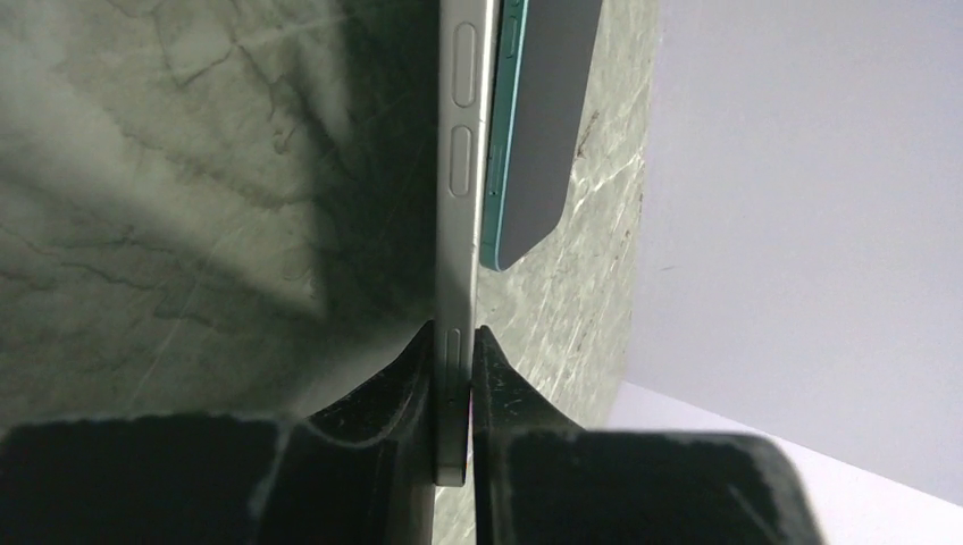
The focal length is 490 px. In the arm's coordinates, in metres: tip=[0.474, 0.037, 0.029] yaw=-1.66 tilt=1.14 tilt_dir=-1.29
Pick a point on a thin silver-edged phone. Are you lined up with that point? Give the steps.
Thin silver-edged phone: pixel (460, 204)
Spot straight below the gripper: (415, 318)
Error right in the picture ≈ -0.030 m (measured parallel to the ground, though from here the point appears right of the landing spot)
Error up in the picture ≈ 0.057 m
Picture right, in the arm's axes = (cos(yaw), sin(yaw)) = (cos(-1.66), sin(-1.66)) = (-0.089, -0.996)
Picture up, in the arm's axes = (-sin(yaw), cos(yaw)) = (0.996, -0.089)
Move = error right × picture right + error up × picture up = -0.030 × (-0.089, -0.996) + 0.057 × (0.996, -0.089) = (0.059, 0.025) m
Target = tip + move = (0.474, 0.037) + (0.059, 0.025) = (0.533, 0.062) m
Distance to move = √(0.059² + 0.025²) = 0.064 m
Lined up (within 0.02 m)? 0.064 ≥ 0.02, so no
